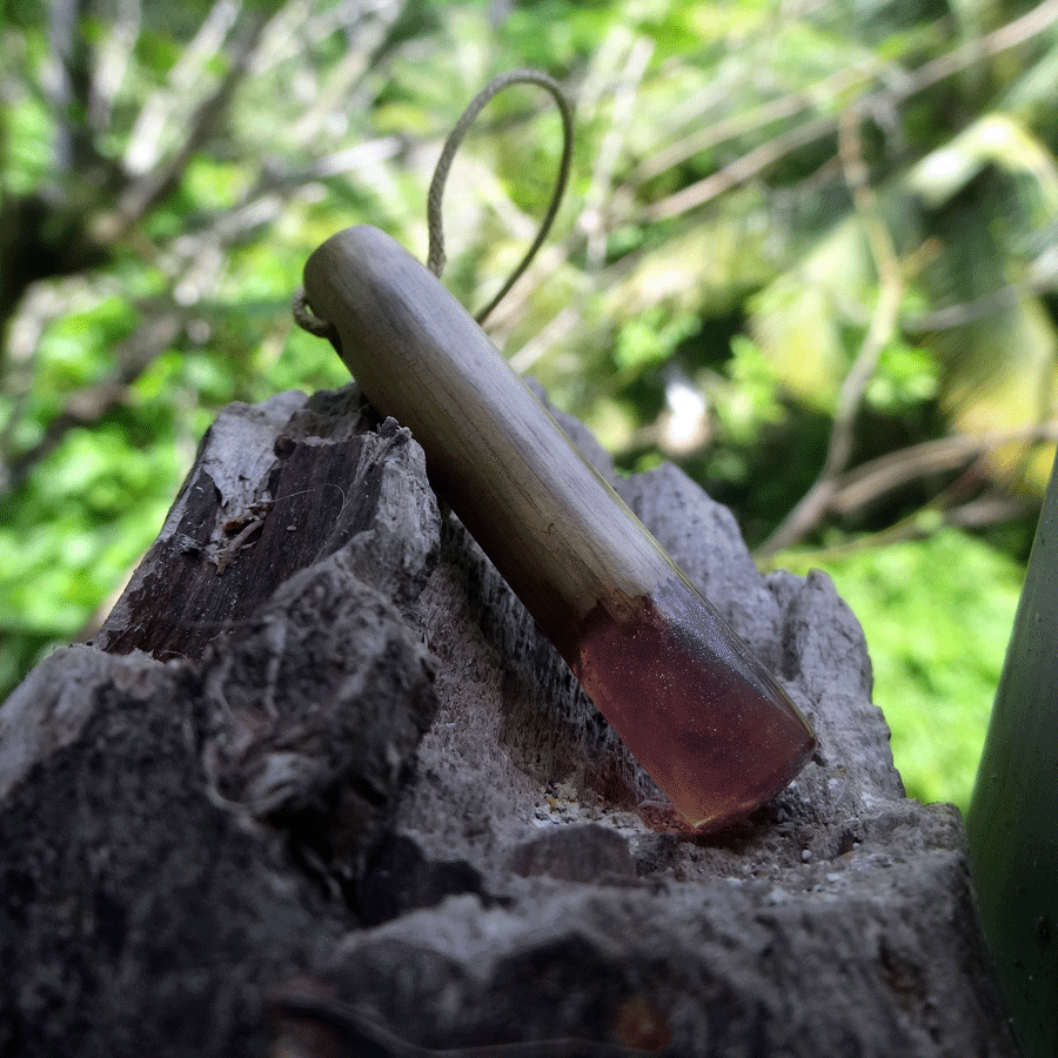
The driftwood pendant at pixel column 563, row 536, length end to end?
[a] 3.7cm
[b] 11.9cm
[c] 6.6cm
c
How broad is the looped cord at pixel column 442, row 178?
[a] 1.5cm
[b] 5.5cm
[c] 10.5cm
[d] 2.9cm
a
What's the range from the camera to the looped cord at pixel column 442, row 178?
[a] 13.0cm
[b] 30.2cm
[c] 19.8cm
a
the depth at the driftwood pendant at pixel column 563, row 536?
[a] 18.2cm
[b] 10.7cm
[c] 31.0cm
b
